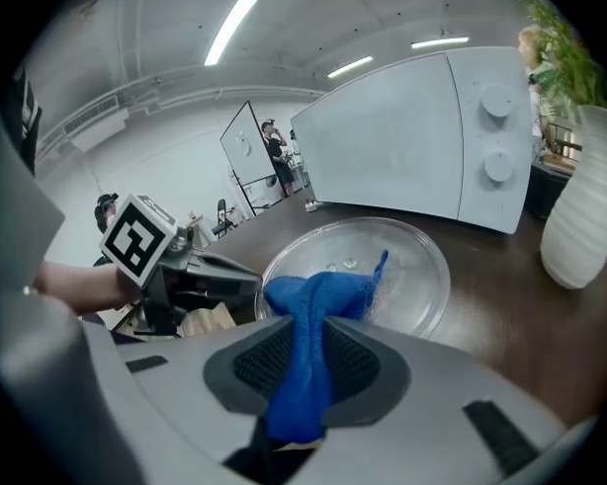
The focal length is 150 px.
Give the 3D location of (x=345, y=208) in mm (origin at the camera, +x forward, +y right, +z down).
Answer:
(372, 109, -87)

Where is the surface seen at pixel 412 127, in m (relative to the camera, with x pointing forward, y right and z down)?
(0.152, 0.156, -0.166)

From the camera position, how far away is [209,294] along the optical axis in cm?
15.5

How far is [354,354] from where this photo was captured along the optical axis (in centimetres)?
6.6

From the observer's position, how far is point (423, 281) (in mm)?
136

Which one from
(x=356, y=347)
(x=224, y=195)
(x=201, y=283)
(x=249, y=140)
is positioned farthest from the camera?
(x=224, y=195)

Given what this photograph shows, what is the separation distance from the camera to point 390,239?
209 mm

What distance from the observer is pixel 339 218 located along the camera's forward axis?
1.107 ft

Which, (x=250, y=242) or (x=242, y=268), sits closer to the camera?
(x=242, y=268)

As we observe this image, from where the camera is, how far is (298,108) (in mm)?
3462

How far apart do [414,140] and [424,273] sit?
0.19 metres

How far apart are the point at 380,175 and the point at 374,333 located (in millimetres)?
268

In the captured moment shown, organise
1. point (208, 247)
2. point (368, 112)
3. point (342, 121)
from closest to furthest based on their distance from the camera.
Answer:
point (368, 112)
point (342, 121)
point (208, 247)

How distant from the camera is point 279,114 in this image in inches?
124.73

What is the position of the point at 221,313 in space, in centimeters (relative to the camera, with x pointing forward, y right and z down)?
(21.1, -13.2, 11.4)

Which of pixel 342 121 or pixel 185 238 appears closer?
pixel 185 238

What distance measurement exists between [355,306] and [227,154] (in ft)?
9.35

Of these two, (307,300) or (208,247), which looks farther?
(208,247)

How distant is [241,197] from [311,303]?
3251 mm

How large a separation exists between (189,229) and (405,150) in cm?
33.7

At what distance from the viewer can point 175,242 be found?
0.14m

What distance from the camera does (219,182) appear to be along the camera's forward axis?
104.18 inches

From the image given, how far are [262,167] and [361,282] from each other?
193.5 centimetres
